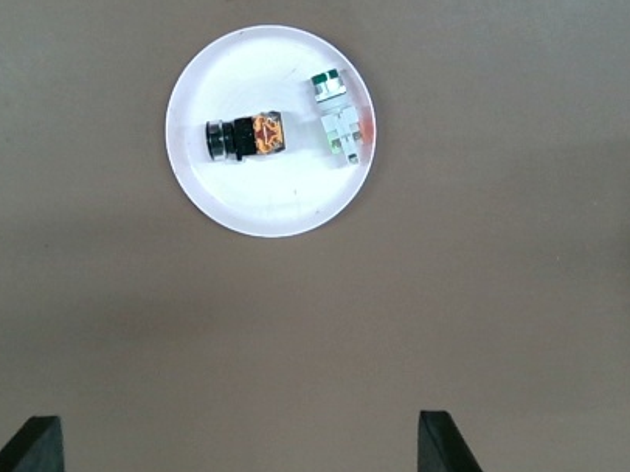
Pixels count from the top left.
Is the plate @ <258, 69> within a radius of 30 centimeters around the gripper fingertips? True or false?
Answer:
false
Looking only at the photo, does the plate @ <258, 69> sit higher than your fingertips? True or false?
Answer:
true
